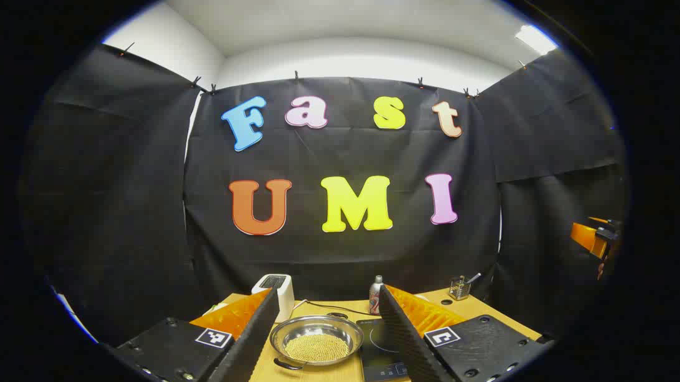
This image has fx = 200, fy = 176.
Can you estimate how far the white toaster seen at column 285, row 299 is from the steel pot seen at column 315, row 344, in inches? roughly 7.9 inches
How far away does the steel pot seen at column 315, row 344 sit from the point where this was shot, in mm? roughly 418 millimetres
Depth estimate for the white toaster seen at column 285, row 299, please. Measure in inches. roughly 21.7 inches
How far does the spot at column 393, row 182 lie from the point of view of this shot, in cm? roughly 94.3 centimetres
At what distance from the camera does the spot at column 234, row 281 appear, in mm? roughly 790 millimetres
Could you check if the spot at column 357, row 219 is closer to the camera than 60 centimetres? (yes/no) no
